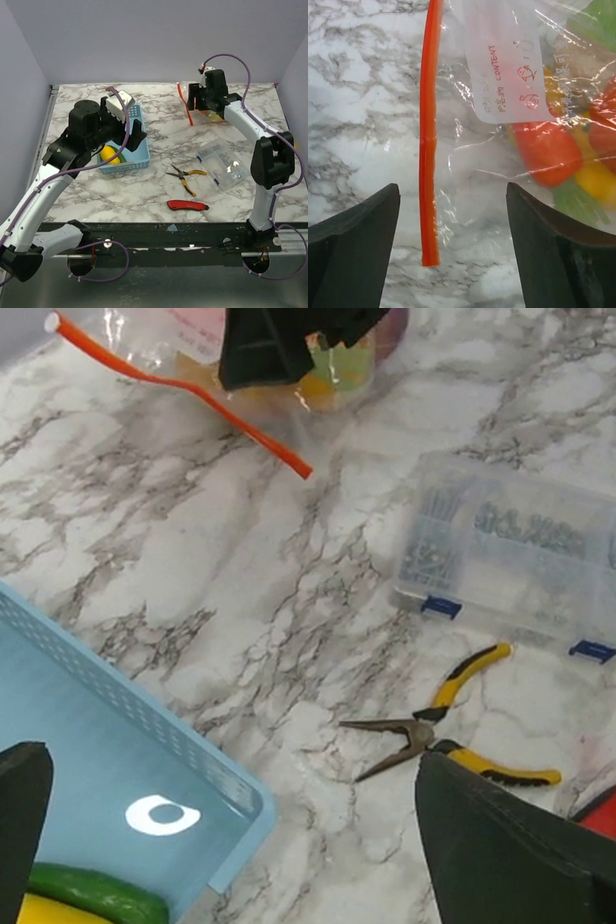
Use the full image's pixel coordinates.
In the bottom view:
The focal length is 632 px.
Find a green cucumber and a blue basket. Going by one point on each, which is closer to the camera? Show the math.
Green cucumber: at (99, 898), depth ≈ 40.7 cm
Blue basket: at (135, 760), depth ≈ 46.7 cm
Depths: 40.7 < 46.7
Closer to the camera: green cucumber
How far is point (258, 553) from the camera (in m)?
0.535
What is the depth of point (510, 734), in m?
0.482
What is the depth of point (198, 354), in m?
0.480
